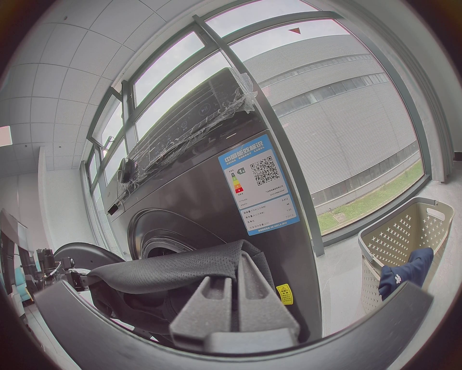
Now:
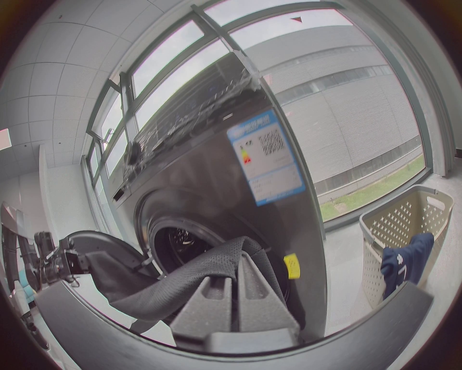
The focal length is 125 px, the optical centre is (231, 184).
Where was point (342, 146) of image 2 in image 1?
[340, 157]
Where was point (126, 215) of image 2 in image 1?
[121, 229]
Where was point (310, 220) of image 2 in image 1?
[304, 250]
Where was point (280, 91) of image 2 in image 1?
[278, 102]
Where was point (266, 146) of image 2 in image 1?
[259, 175]
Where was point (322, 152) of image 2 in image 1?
[320, 163]
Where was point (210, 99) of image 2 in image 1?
[202, 122]
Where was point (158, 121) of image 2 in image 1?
[150, 141]
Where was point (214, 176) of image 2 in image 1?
[204, 203]
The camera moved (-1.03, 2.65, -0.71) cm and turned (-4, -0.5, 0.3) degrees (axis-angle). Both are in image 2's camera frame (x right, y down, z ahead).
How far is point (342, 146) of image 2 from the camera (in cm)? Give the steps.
In image 1: (340, 157)
Lens distortion: too large to triangulate
Estimated depth ≈ 69.7 cm
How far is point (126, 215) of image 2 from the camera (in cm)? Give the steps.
In image 1: (121, 229)
Lens distortion: too large to triangulate
Estimated depth ≈ 33.6 cm
